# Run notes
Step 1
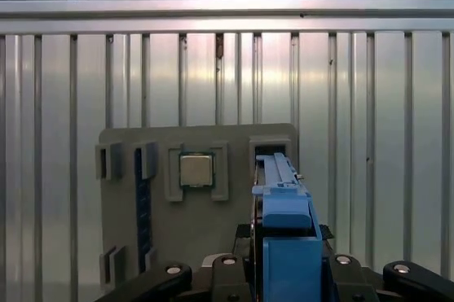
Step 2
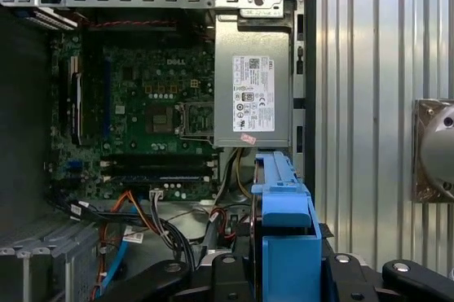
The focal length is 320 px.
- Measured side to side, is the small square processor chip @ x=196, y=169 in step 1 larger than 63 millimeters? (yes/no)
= no
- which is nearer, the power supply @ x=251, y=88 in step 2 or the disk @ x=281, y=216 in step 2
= disk
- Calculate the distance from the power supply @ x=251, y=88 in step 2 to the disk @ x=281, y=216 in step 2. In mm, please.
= 222
